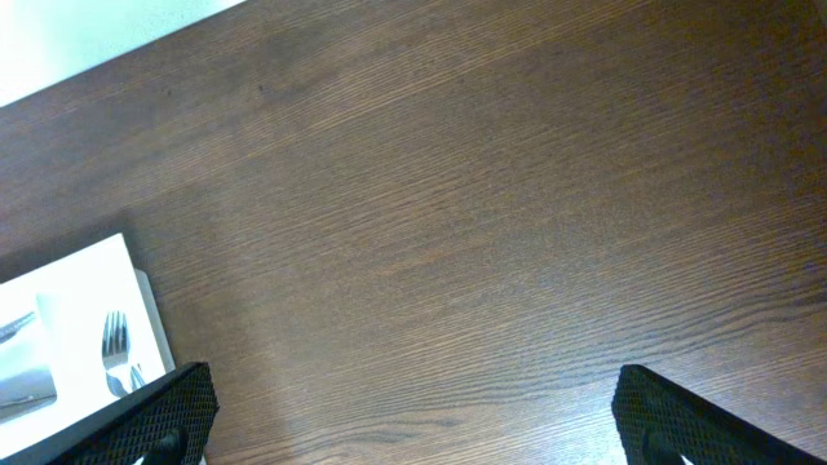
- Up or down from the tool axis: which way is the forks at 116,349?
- Down.
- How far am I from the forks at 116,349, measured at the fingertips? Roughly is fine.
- 15 in.
